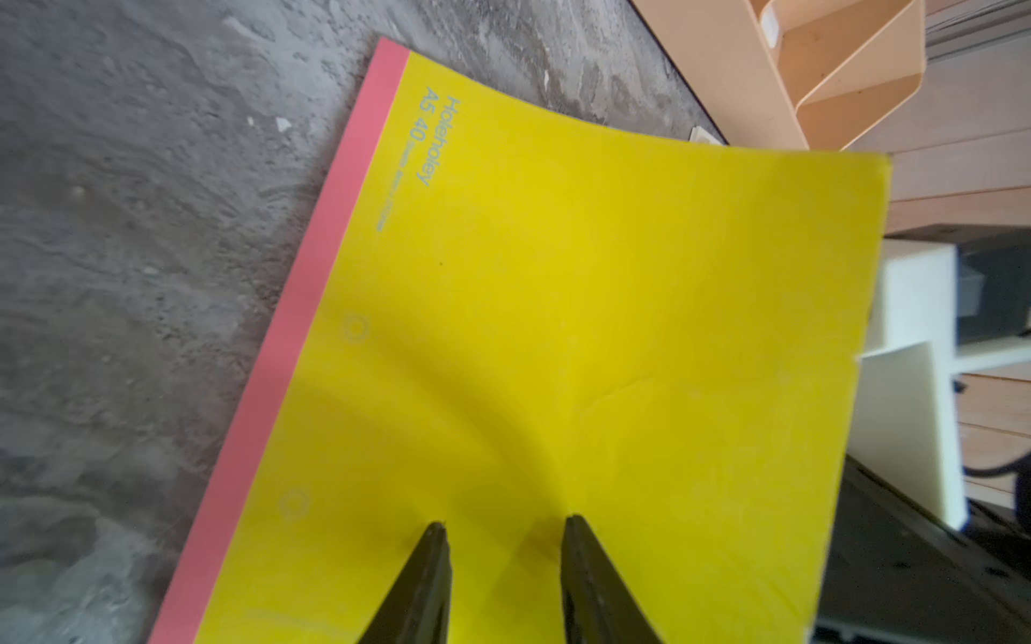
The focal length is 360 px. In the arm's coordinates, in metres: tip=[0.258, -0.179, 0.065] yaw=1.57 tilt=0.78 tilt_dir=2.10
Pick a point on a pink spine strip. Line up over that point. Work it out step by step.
Pink spine strip: pixel (290, 357)
Spot straight below the gripper: (467, 502)
Error right in the picture ≈ -0.038 m
Error up in the picture ≈ 0.042 m
Picture right, in the arm's axes = (cos(yaw), sin(yaw)) = (cos(1.57), sin(1.57)) = (0.001, 1.000)
Picture up, in the arm's axes = (-sin(yaw), cos(yaw)) = (-1.000, 0.001)
Move = error right * picture right + error up * picture up = -0.038 * (0.001, 1.000) + 0.042 * (-1.000, 0.001) = (-0.042, -0.038) m
New position = tip + move = (0.258, -0.179) + (-0.042, -0.038) = (0.216, -0.217) m
Length of the move = sqrt((-0.042)^2 + (-0.038)^2) = 0.057 m
Lined up to begin with (within 0.02 m)? 0.057 >= 0.02, so no
